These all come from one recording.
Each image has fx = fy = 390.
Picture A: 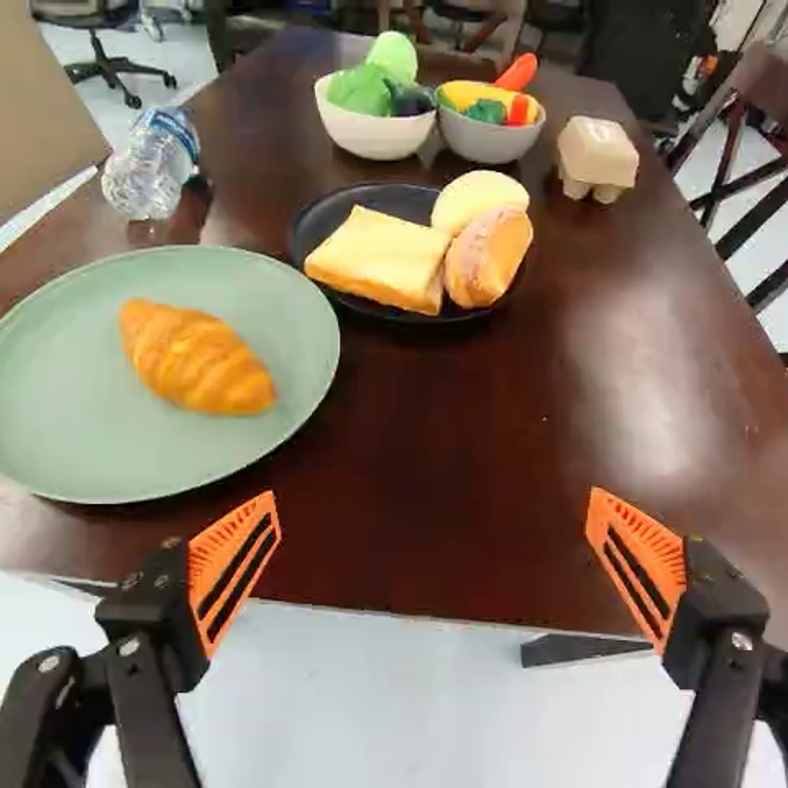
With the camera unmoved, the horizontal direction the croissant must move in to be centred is right.
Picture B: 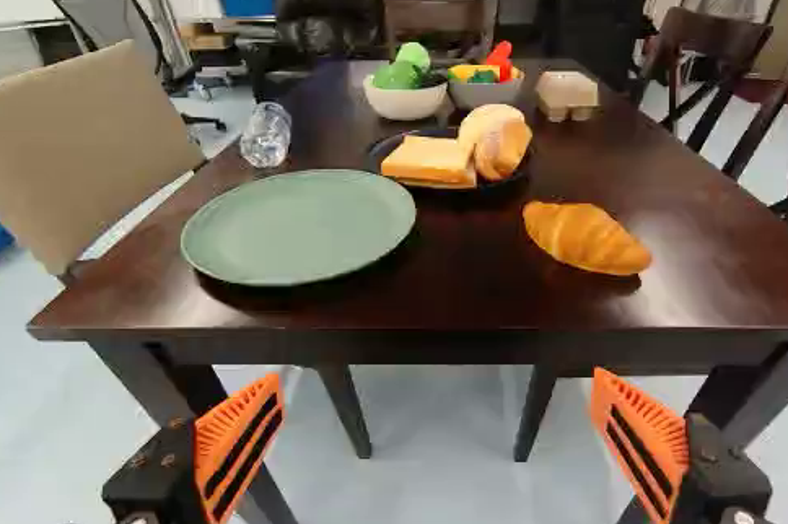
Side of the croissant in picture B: right.
